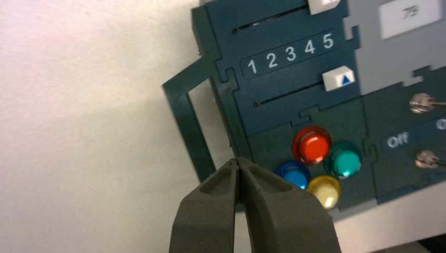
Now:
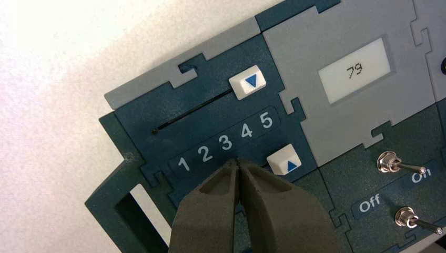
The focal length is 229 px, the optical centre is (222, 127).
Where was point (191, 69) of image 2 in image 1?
out of view
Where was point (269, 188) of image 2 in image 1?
on the gripper
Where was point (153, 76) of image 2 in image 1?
out of view
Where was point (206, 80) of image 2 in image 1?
out of view
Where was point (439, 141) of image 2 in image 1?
out of view
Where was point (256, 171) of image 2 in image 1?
on the gripper
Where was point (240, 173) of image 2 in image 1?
on the gripper
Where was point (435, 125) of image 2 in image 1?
out of view
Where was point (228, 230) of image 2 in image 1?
on the gripper
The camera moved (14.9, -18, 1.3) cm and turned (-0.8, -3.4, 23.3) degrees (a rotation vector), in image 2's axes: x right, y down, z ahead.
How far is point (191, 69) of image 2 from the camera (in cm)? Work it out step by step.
In image 1: out of view, so can't triangulate
Depth by eye ~ 14.4 cm
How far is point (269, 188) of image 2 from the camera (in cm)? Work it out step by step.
In image 1: it moves with the camera, so can't triangulate
Depth by eye ~ 9.6 cm
